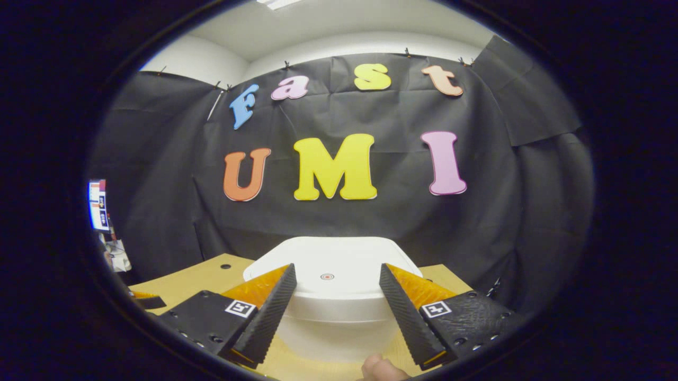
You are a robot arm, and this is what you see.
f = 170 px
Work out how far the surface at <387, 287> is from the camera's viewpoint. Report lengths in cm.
12.0 cm

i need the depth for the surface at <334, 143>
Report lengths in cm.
68.9 cm

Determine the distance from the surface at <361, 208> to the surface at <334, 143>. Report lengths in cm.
32.6 cm

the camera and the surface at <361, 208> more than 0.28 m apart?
Yep

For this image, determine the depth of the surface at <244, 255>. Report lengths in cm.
76.3 cm

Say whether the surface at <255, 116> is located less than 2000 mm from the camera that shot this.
Yep

